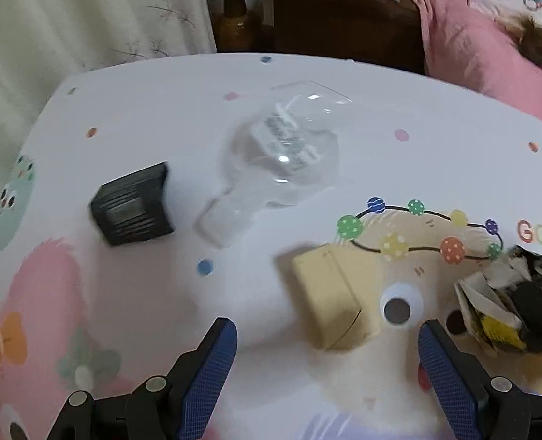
How far does point (330, 25) lie from the point of view of this shot in centimeters? Roughly is fine.
82 cm or so.
Point to a small beige box.
(331, 300)
